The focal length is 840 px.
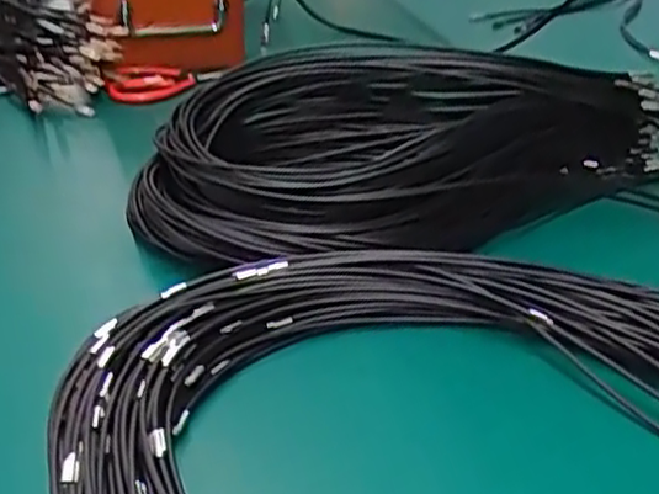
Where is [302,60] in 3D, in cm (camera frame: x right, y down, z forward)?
(-2.3, -15.6, 70.3)

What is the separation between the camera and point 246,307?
526mm

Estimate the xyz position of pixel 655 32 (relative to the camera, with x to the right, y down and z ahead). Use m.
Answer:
(0.481, -0.316, 1.212)

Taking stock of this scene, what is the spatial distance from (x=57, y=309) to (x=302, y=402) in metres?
0.68

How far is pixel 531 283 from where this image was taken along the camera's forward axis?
0.54 metres

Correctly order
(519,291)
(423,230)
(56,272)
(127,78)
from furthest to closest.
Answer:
1. (56,272)
2. (127,78)
3. (423,230)
4. (519,291)

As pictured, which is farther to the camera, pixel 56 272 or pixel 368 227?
pixel 56 272

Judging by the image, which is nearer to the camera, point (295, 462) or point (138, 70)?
point (295, 462)

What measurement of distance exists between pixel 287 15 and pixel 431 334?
2.151 ft

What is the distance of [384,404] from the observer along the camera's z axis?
20.09 inches

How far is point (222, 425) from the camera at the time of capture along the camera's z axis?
1.551ft

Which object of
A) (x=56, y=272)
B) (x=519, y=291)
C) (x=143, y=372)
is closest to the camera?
(x=143, y=372)

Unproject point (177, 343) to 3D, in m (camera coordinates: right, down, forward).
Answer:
(-0.087, 0.055, 0.485)

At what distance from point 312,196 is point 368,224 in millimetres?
47

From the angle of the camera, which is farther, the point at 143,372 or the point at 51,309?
the point at 51,309

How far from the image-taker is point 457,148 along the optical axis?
62.0 cm

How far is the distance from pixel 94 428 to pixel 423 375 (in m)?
0.20

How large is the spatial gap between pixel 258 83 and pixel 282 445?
1.035 ft

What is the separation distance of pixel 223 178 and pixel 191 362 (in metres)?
0.16

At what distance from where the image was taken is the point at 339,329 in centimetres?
53.9

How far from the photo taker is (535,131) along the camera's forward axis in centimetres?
65.5

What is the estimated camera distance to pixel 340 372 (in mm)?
516

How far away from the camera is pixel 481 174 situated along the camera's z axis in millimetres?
631
